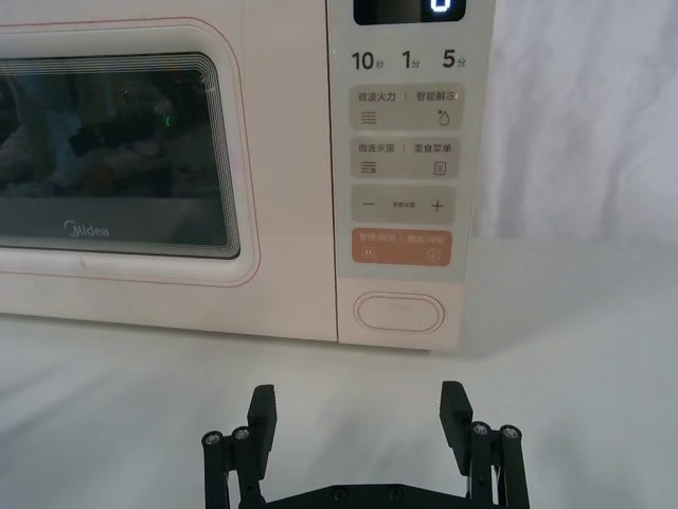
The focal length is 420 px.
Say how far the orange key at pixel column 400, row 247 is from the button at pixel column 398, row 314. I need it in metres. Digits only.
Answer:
0.047
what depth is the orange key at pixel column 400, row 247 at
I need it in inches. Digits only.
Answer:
9.8
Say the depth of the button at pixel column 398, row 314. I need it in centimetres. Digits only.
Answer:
26.9
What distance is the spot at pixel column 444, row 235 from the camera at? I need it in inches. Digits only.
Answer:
9.5
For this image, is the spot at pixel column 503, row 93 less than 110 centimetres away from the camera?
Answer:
Yes.
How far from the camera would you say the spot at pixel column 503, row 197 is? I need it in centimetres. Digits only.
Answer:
53.5
